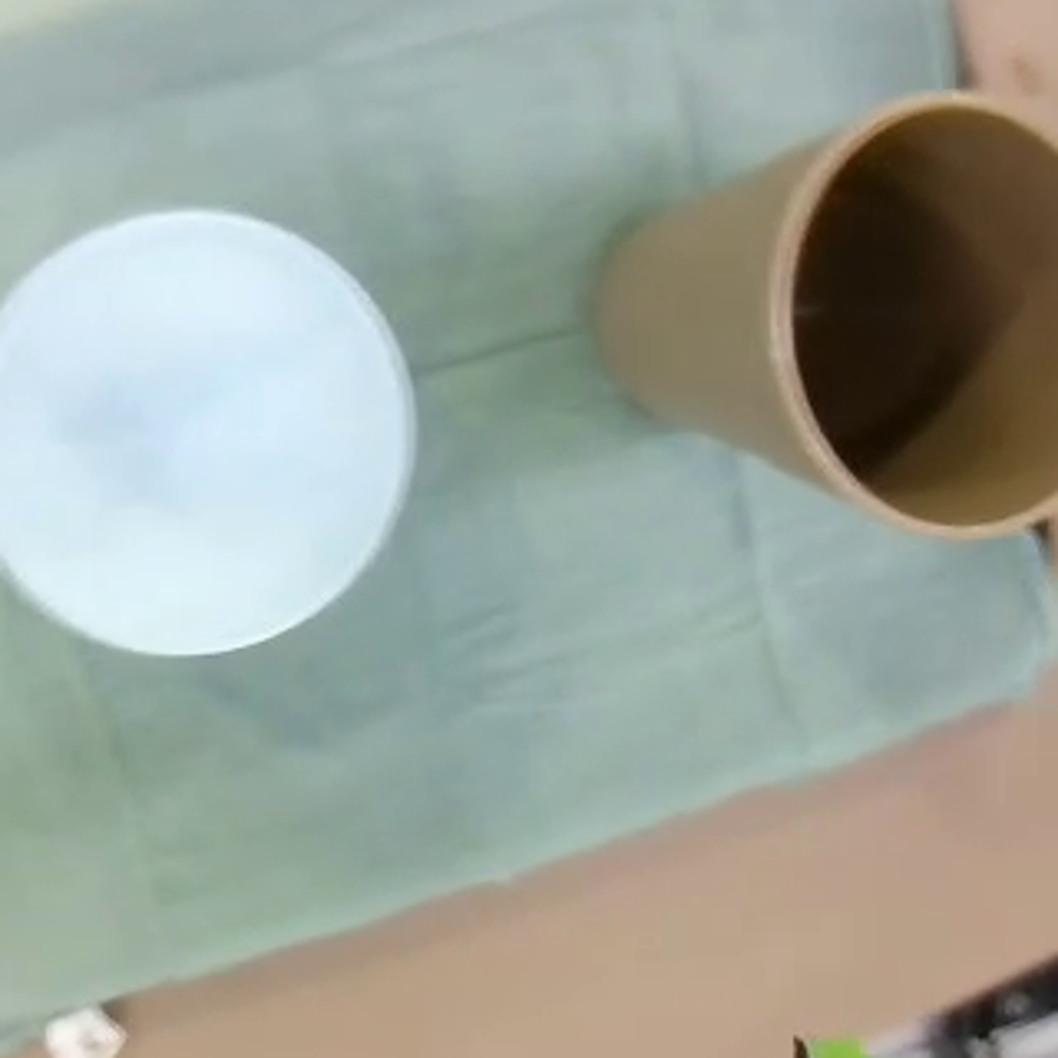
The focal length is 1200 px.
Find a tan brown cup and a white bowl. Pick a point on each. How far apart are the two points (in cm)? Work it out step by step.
Tan brown cup: at (897, 315), depth ~ 30.1 cm
White bowl: at (186, 405), depth ~ 30.7 cm
Difference across the image ~ 19.2 cm
Depth difference = 30.7 - 30.1 = 0.6 cm
Total distance = sqrt(difference across the image**2 + depth difference**2) = sqrt(19.2**2 + 0.6**2) = 19.2 cm
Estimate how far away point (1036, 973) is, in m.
0.641
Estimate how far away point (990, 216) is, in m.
0.243
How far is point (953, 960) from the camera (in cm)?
46.2
